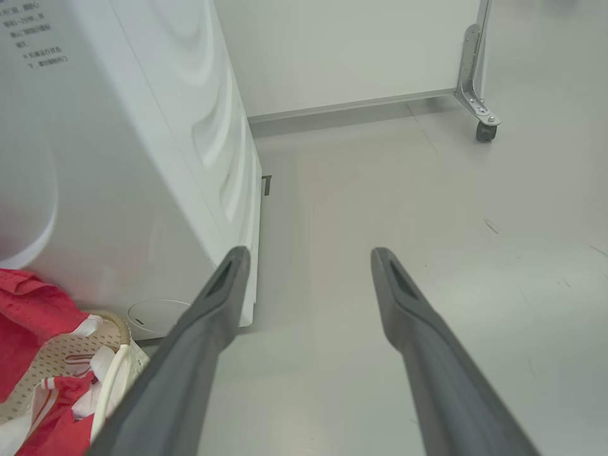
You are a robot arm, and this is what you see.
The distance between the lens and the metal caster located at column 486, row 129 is 750 mm.
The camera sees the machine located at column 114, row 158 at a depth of 250 mm.
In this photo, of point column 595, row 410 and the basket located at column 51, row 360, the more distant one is the basket located at column 51, row 360.
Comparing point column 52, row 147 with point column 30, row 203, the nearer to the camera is point column 52, row 147.
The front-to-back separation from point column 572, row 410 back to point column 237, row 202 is 161 mm.
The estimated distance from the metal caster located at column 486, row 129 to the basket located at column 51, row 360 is 960 mm.
